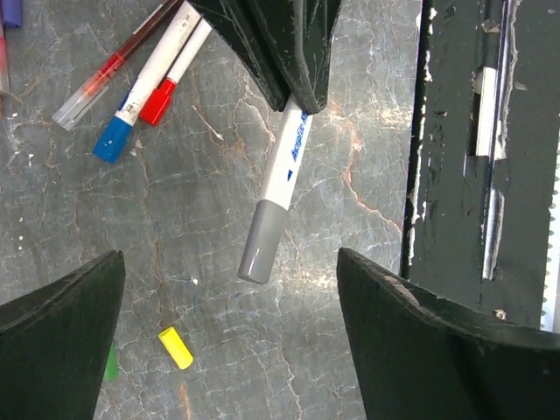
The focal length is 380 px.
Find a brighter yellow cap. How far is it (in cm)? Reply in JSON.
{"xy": [170, 339], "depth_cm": 27.9}
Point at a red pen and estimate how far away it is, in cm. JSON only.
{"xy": [90, 91], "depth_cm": 26.8}
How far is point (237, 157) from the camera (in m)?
0.285
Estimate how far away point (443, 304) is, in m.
0.092
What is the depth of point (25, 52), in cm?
27.1
